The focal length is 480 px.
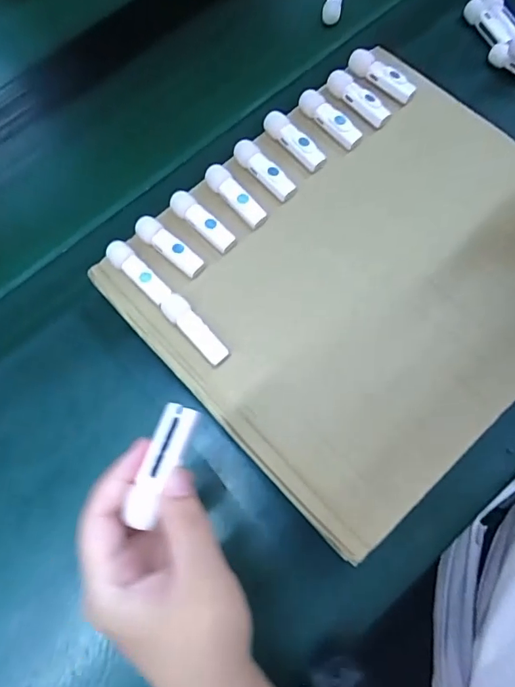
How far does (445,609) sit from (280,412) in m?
0.234

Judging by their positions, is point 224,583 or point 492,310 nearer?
point 224,583

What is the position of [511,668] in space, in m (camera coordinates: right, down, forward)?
(0.121, 0.156, 0.236)

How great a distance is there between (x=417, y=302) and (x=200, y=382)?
182 millimetres

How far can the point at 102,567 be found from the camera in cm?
21.6

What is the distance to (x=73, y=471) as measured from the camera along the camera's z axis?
387mm

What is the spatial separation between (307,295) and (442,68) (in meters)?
0.304

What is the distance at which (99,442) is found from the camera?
15.39 inches

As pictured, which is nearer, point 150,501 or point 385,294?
point 150,501

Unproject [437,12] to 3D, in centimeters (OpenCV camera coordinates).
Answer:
(19.2, -35.5, 53.4)

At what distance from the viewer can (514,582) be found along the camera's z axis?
0.281 meters

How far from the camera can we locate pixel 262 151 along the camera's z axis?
41.0cm

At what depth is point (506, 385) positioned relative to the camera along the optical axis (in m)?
0.356

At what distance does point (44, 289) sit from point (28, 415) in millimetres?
118

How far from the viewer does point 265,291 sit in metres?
0.381

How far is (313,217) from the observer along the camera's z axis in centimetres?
40.3

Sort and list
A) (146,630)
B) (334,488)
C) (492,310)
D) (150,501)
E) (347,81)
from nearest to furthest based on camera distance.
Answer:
(146,630)
(150,501)
(334,488)
(492,310)
(347,81)

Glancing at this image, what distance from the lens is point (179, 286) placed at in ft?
1.237

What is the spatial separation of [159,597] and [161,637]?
16 mm

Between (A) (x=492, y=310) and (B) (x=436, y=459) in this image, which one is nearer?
(B) (x=436, y=459)

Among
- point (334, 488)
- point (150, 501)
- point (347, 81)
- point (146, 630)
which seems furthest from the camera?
point (347, 81)

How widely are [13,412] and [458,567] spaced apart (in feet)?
1.324

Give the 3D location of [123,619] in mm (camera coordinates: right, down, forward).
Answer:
(-61, 124, 210)
